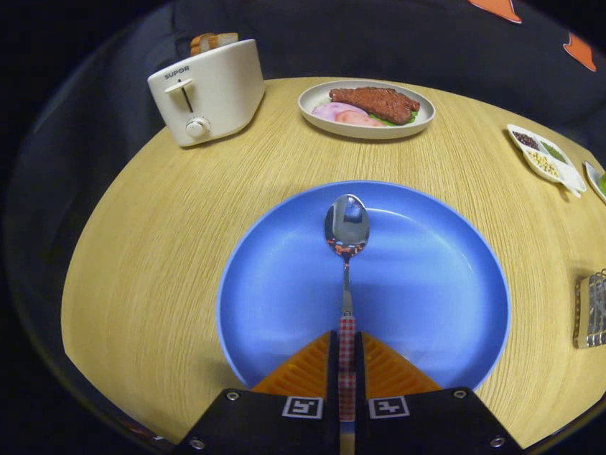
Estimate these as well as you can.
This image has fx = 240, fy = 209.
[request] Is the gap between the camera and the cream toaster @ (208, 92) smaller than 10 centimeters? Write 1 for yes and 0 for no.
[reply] 0
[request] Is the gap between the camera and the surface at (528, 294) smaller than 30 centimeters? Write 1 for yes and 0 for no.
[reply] 1
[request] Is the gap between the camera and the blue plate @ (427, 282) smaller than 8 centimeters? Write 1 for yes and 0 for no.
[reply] 0
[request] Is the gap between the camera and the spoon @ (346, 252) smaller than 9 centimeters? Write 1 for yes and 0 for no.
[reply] 0
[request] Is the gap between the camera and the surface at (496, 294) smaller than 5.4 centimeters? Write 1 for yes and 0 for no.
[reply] 0
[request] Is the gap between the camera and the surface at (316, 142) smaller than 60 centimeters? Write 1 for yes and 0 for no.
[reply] 1
